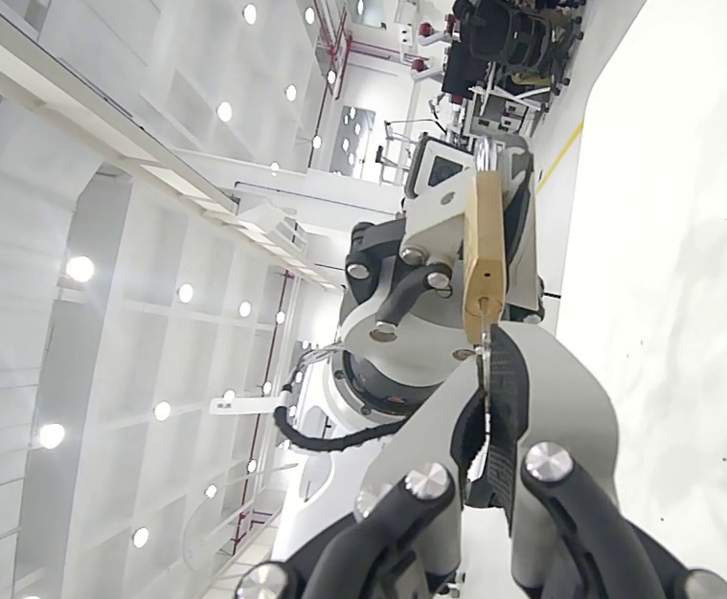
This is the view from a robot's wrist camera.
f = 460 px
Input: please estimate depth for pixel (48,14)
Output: ~345.8cm
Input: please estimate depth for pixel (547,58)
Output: ~433.3cm
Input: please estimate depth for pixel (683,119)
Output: ~30.2cm
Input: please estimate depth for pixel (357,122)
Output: ~654.6cm
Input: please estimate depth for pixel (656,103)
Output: ~35.2cm
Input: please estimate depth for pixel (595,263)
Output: ~43.5cm
